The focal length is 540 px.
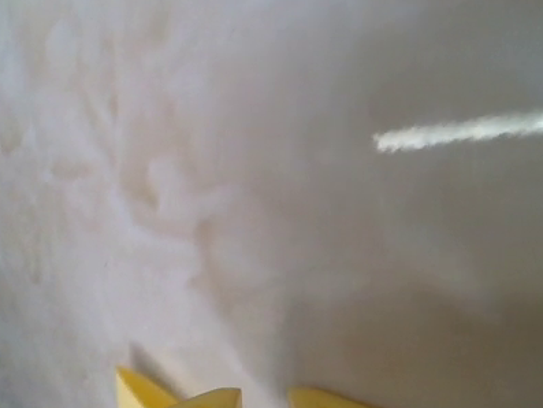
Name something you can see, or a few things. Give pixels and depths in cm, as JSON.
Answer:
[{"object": "paper", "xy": [138, 396], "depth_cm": 13.0}]

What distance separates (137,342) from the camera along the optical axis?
0.134 m

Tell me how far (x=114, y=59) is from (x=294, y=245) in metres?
0.056

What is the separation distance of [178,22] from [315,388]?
2.60 inches

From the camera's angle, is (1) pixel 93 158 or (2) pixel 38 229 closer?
(1) pixel 93 158

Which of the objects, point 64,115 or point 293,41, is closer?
point 293,41

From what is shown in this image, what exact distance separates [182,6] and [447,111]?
0.164 ft

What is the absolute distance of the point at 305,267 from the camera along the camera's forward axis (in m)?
0.085

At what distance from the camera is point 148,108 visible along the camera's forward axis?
0.343 feet

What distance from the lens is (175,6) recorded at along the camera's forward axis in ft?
0.299

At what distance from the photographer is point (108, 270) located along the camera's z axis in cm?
13.5

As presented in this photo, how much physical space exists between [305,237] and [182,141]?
3.2cm

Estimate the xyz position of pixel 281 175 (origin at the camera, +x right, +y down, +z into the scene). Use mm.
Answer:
(1, -4, 83)

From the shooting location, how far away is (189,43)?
9.1 cm

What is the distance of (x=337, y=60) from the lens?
71mm

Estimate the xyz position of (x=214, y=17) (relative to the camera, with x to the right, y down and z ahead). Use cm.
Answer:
(-0.9, -3.0, 8.5)

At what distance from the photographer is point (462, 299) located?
0.218ft

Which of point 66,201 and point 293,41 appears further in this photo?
point 66,201
